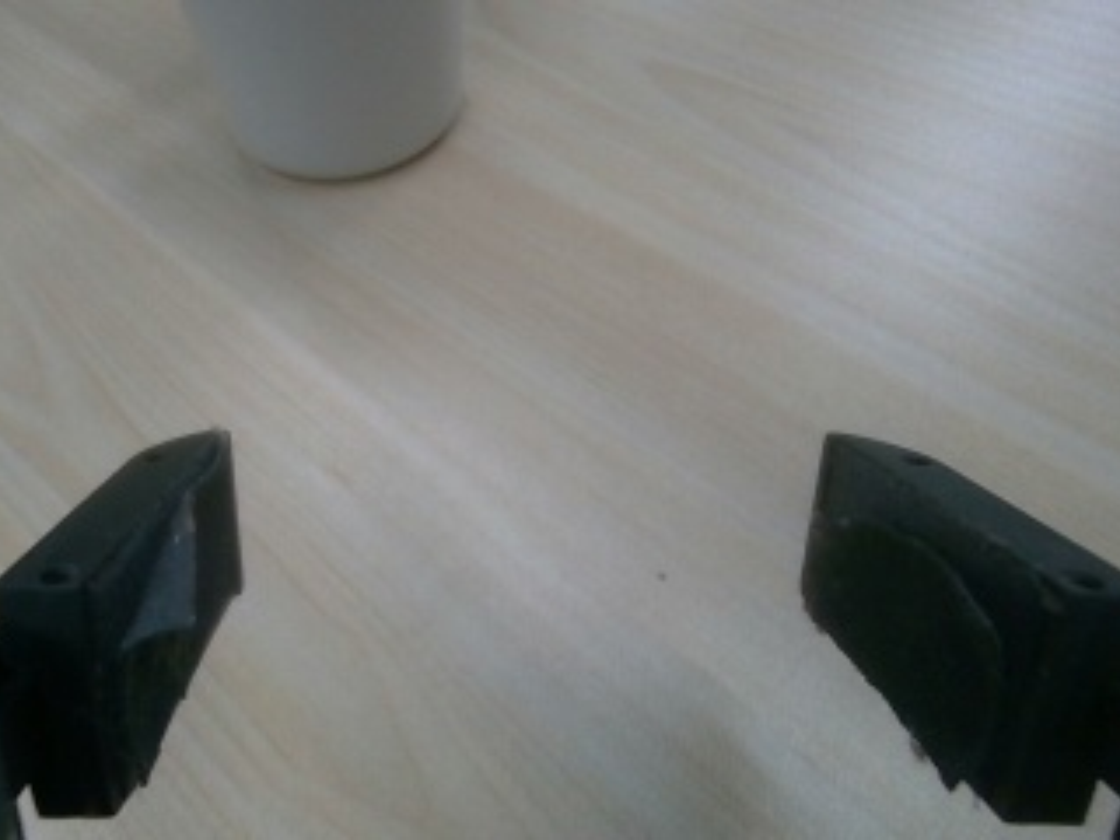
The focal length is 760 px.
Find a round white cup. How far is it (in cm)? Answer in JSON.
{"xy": [334, 68], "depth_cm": 18.7}
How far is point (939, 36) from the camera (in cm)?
22.6
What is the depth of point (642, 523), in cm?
15.0
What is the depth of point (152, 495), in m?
0.08
